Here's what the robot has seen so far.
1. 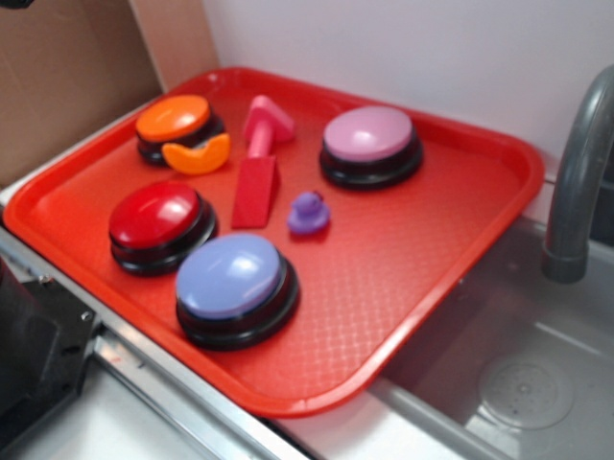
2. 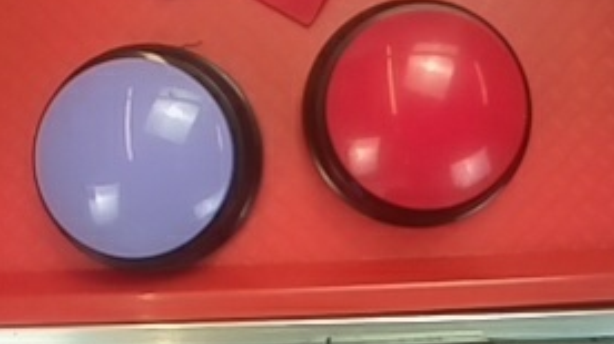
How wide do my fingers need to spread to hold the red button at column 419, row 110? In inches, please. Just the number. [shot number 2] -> 3.2
